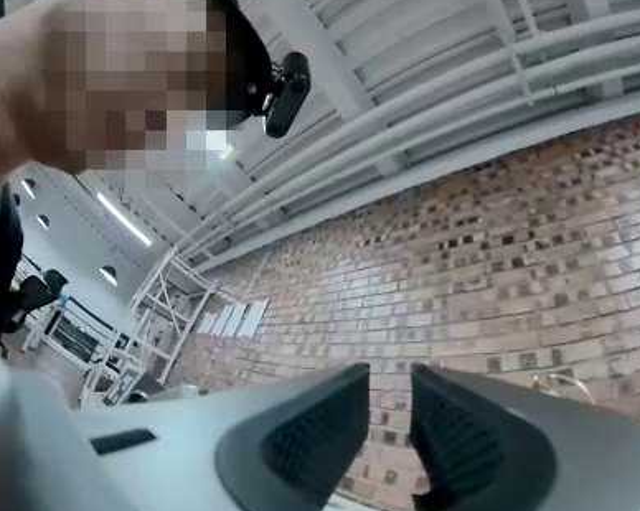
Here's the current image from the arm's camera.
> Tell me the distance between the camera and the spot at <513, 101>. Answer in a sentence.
It's about 93 centimeters away.
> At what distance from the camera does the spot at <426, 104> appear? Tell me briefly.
Roughly 136 centimeters.
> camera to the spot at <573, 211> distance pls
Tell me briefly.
About 62 centimeters from the camera.
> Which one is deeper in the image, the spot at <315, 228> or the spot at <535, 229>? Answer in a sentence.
The spot at <315, 228> is farther.
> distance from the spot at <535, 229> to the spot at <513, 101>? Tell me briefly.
About 83 centimeters apart.
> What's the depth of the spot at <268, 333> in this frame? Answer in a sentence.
It's about 157 centimeters away.
